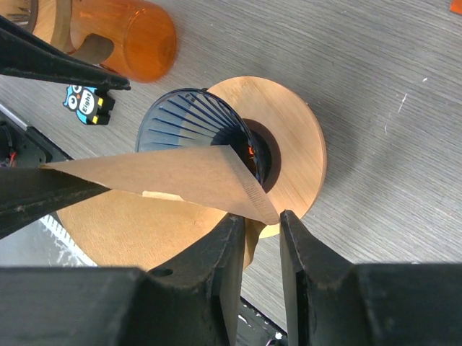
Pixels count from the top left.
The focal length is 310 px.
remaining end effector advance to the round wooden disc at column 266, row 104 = 4 inches
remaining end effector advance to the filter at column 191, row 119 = 3 inches
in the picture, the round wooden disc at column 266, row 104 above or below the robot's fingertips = above
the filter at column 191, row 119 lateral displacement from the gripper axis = left: 2 inches
